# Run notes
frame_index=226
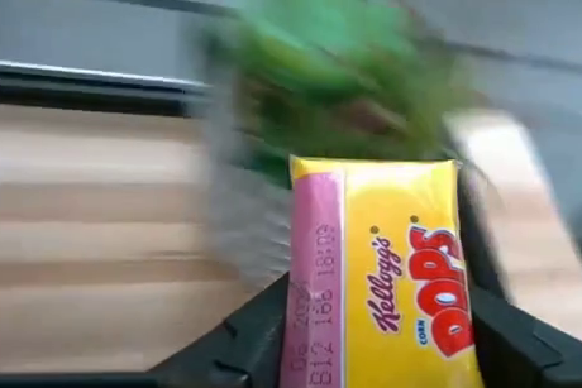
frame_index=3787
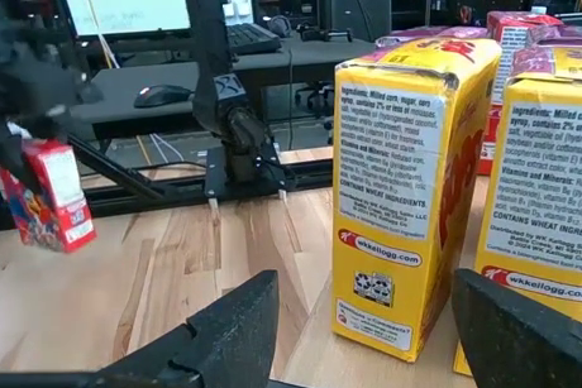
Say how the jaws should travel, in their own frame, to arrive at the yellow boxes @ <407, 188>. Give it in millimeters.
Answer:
15 mm to the right, 15 mm up and 39 mm forward.
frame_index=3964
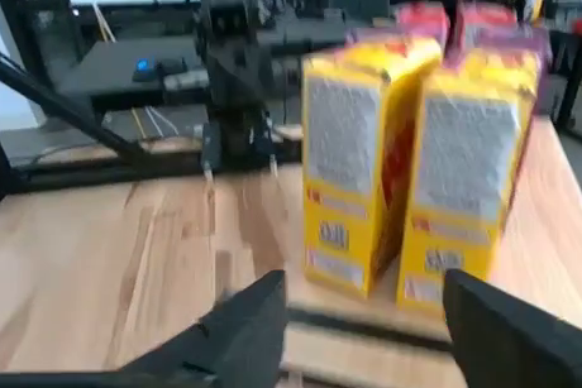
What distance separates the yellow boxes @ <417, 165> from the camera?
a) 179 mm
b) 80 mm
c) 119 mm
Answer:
a
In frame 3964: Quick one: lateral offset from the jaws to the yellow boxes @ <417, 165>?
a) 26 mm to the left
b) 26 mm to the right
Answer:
b
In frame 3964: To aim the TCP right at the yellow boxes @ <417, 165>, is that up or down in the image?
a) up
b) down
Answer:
a
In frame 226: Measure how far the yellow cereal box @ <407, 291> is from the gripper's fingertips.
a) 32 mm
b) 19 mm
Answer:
a
